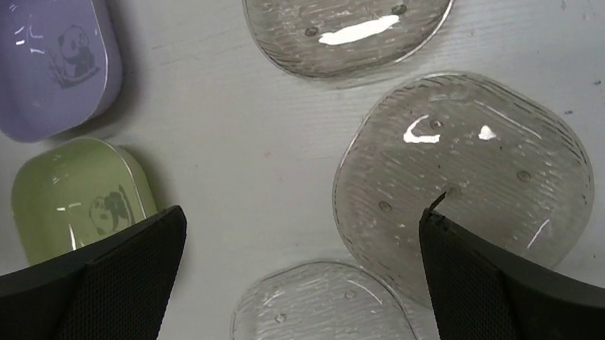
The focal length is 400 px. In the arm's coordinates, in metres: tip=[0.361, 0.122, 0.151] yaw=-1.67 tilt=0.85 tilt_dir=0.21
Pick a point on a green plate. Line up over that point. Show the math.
Green plate: pixel (82, 191)
Going straight down, the gripper lands at: (373, 180)
Error right in the picture ≈ -0.272 m
Error up in the picture ≈ -0.021 m
Picture right, in the arm's axes = (cos(yaw), sin(yaw)) = (cos(-1.67), sin(-1.67)) = (-0.099, -0.995)
Picture up, in the arm's axes = (-sin(yaw), cos(yaw)) = (0.995, -0.099)
Move = error right × picture right + error up × picture up = -0.272 × (-0.099, -0.995) + (-0.021) × (0.995, -0.099) = (0.006, 0.273) m
New position = tip + move = (0.361, 0.122) + (0.006, 0.273) = (0.367, 0.395) m
Length of the move = √(0.006² + 0.273²) = 0.273 m
Already lined up (within 0.02 m)? 0.273 ≥ 0.02, so no
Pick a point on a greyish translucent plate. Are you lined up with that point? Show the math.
Greyish translucent plate: pixel (457, 134)
Going straight down, the gripper lands at: (373, 180)
Error right in the picture ≈ 0.055 m
Error up in the picture ≈ 0.033 m
Picture right, in the arm's axes = (cos(yaw), sin(yaw)) = (cos(-1.67), sin(-1.67)) = (-0.099, -0.995)
Picture up, in the arm's axes = (-sin(yaw), cos(yaw)) = (0.995, -0.099)
Move = error right × picture right + error up × picture up = 0.055 × (-0.099, -0.995) + 0.033 × (0.995, -0.099) = (0.027, -0.058) m
New position = tip + move = (0.361, 0.122) + (0.027, -0.058) = (0.388, 0.064) m
Length of the move = √(0.027² + (-0.058)²) = 0.064 m
Lined up (within 0.02 m)? 0.064 ≥ 0.02, so no
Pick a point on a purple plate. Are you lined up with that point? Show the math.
Purple plate: pixel (58, 66)
Going straight down, the gripper lands at: (373, 180)
Error right in the picture ≈ -0.289 m
Error up in the picture ≈ 0.094 m
Picture right, in the arm's axes = (cos(yaw), sin(yaw)) = (cos(-1.67), sin(-1.67)) = (-0.099, -0.995)
Picture up, in the arm's axes = (-sin(yaw), cos(yaw)) = (0.995, -0.099)
Move = error right × picture right + error up × picture up = -0.289 × (-0.099, -0.995) + 0.094 × (0.995, -0.099) = (0.122, 0.278) m
New position = tip + move = (0.361, 0.122) + (0.122, 0.278) = (0.483, 0.400) m
Length of the move = √(0.122² + 0.278²) = 0.304 m
Lined up (within 0.02 m)? 0.304 ≥ 0.02, so no
